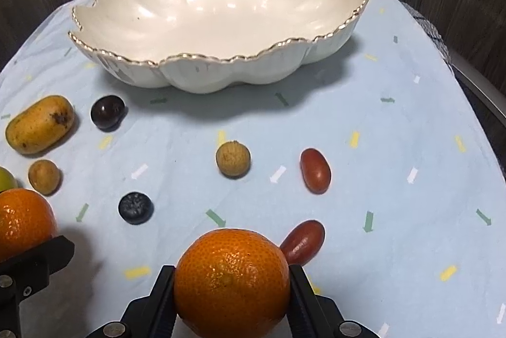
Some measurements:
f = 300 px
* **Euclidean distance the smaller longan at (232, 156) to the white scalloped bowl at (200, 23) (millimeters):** 197
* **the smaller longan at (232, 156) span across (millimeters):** 21
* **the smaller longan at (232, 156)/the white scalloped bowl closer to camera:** smaller longan
